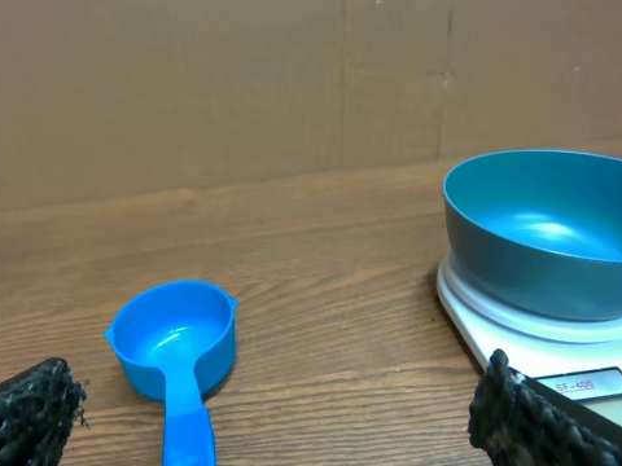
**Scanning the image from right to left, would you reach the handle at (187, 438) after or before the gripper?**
After.

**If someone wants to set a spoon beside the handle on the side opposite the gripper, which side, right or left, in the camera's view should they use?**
Left.

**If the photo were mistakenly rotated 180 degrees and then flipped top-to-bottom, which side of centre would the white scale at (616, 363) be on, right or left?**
Left.

